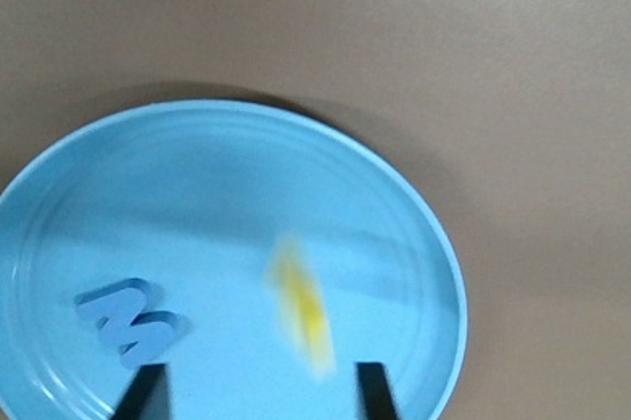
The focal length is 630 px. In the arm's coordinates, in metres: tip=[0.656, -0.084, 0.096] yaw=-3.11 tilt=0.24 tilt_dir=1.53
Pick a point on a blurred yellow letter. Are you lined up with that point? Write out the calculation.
Blurred yellow letter: at (303, 306)
Spot straight below the gripper: (277, 229)
Error right in the picture ≈ 0.011 m
Error up in the picture ≈ -0.037 m
Picture right, in the arm's axes = (cos(yaw), sin(yaw)) = (cos(-3.11), sin(-3.11)) = (-1.000, -0.032)
Picture up, in the arm's axes = (-sin(yaw), cos(yaw)) = (0.032, -1.000)
Move = error right × picture right + error up × picture up = 0.011 × (-1.000, -0.032) + (-0.037) × (0.032, -1.000) = (-0.012, 0.037) m
Goal = tip + move = (0.656, -0.084) + (-0.012, 0.037) = (0.644, -0.047) m
Distance to move = √((-0.012)² + 0.037²) = 0.039 m
Lined up (within 0.02 m)? 0.039 ≥ 0.02, so no
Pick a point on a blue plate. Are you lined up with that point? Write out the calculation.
Blue plate: at (221, 179)
Spot straight below the gripper: (277, 229)
Error right in the picture ≈ -0.020 m
Error up in the picture ≈ 0.022 m
Picture right, in the arm's axes = (cos(yaw), sin(yaw)) = (cos(-3.11), sin(-3.11)) = (-1.000, -0.032)
Picture up, in the arm's axes = (-sin(yaw), cos(yaw)) = (0.032, -1.000)
Move = error right × picture right + error up × picture up = -0.020 × (-1.000, -0.032) + 0.022 × (0.032, -1.000) = (0.021, -0.021) m
Goal = tip + move = (0.656, -0.084) + (0.021, -0.021) = (0.677, -0.105) m
Distance to move = √(0.021² + (-0.021)²) = 0.030 m
Lined up (within 0.02 m)? 0.030 ≥ 0.02, so no
